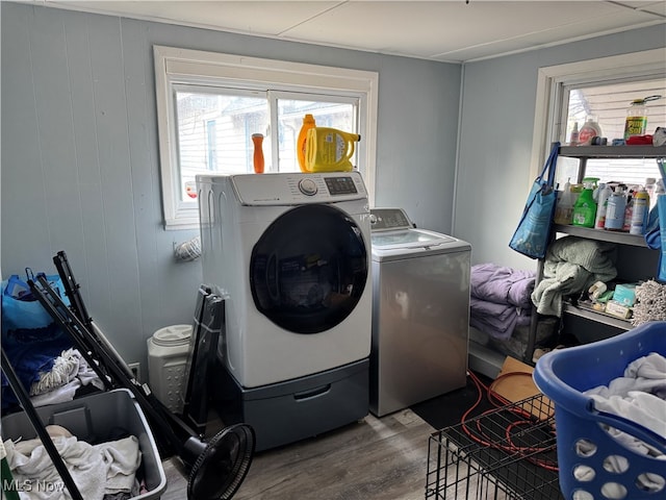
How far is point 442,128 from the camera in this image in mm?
3355

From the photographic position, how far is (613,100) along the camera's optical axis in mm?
2617

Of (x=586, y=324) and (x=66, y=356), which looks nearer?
(x=66, y=356)

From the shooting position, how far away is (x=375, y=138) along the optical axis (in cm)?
307

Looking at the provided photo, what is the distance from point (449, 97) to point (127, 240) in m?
2.34

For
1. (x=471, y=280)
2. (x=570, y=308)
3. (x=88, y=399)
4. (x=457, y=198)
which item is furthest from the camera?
(x=457, y=198)

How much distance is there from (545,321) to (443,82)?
1.75 meters

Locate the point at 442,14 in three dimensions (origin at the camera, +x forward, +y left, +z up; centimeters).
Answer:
(216, -51, 108)

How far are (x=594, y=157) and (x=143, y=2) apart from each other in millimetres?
2339

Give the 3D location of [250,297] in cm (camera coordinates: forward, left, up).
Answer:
(195, 34, -20)

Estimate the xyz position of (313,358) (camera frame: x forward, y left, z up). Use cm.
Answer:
(216, 9, -50)

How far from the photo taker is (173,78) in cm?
241

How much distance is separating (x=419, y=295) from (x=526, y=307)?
69 centimetres

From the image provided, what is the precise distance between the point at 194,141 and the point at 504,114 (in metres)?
1.99

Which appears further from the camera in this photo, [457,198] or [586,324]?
[457,198]

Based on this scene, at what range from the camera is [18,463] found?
149 cm

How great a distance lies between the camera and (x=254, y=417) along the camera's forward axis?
207 centimetres

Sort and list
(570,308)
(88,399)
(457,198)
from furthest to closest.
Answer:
(457,198) → (570,308) → (88,399)

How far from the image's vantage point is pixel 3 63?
201cm

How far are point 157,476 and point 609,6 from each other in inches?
103

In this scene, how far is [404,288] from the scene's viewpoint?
2.36 metres

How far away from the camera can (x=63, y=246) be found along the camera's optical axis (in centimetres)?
226

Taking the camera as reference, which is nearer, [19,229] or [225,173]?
[19,229]
